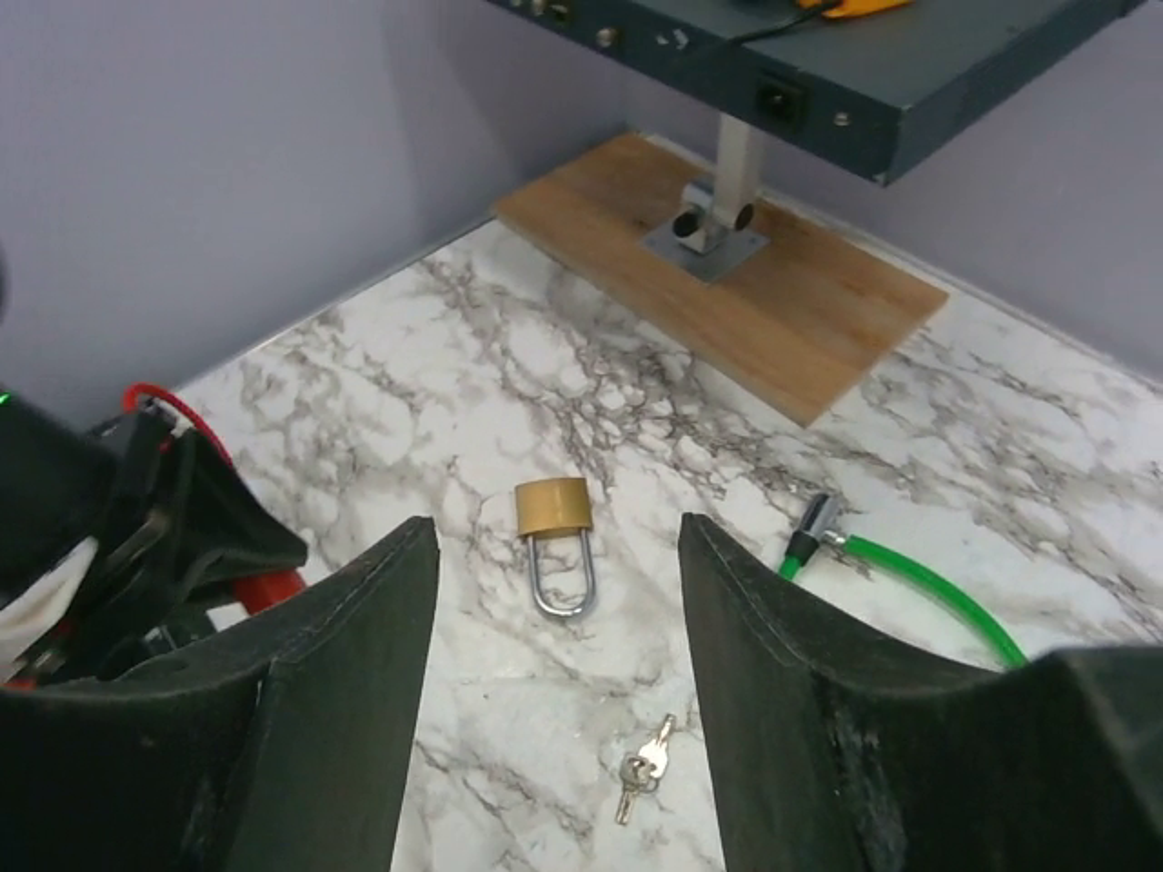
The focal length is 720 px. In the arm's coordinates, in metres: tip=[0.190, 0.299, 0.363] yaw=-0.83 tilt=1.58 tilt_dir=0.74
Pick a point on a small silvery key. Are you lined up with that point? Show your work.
Small silvery key: pixel (640, 772)
Spot straight below the gripper: (606, 860)
Offset right in the picture ~ 0.023 m
Offset up in the picture ~ 0.047 m
Picture right, in the arm's axes = (cos(yaw), sin(yaw)) = (cos(-0.83), sin(-0.83)) = (0.675, -0.738)
Picture up, in the arm's axes = (-sin(yaw), cos(yaw)) = (0.738, 0.675)
Move = offset right * picture right + offset up * picture up = 0.023 * (0.675, -0.738) + 0.047 * (0.738, 0.675) = (0.050, 0.015) m
Goal = tip + move = (0.190, 0.299) + (0.050, 0.015) = (0.240, 0.314) m
Distance to move = sqrt(0.050**2 + 0.015**2) = 0.052 m
Lined up (within 0.02 m)? 0.052 >= 0.02, so no
